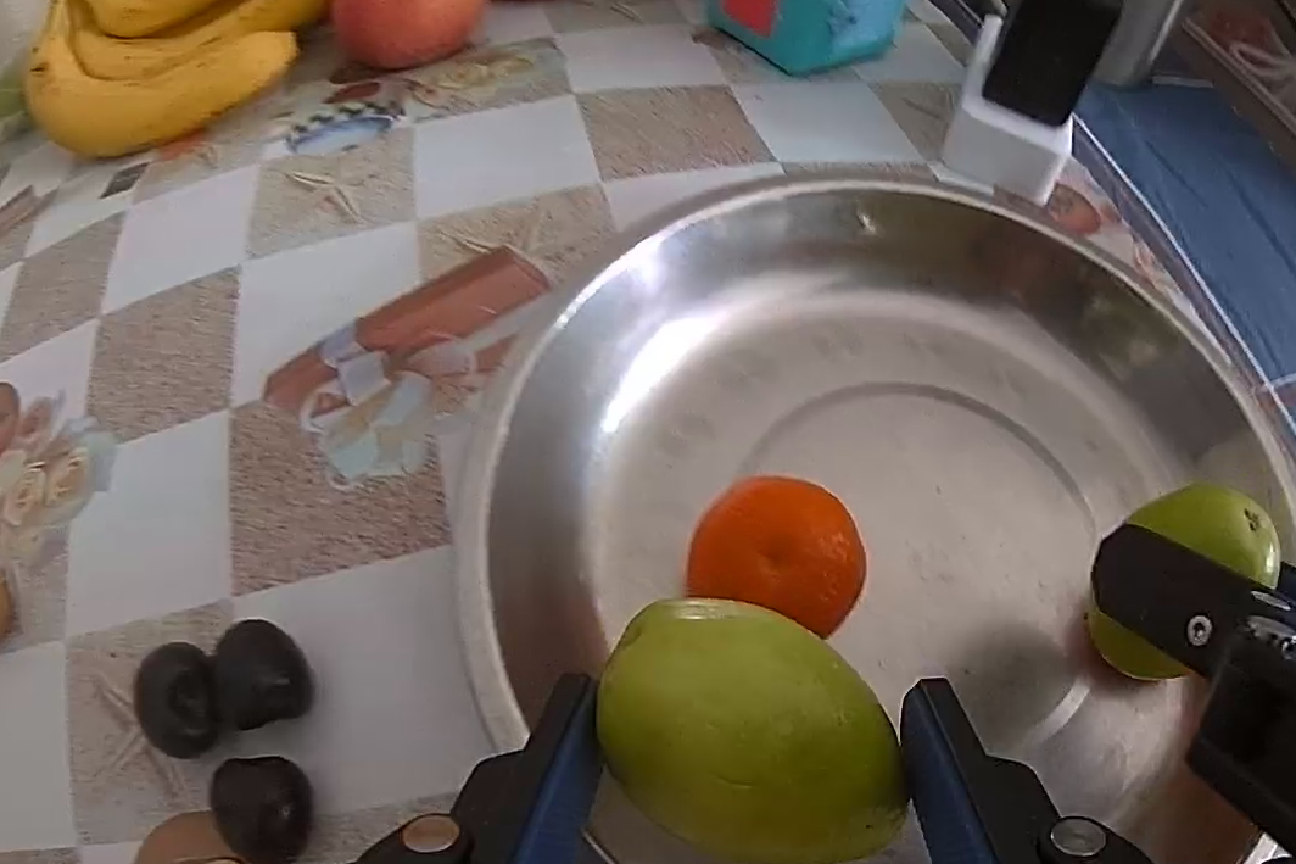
> If the small orange located at (776, 546) were pushed to the green pear-shaped fruit located at (742, 732), would it move closer to the viewer or farther from the viewer?
closer
> Check this for me: is the green pear-shaped fruit located at (742, 732) narrower than 2 cm? Answer yes or no.
no
> From what you can see on screen, is the small orange located at (776, 546) up or down from the green pear-shaped fruit located at (742, 732)?
up
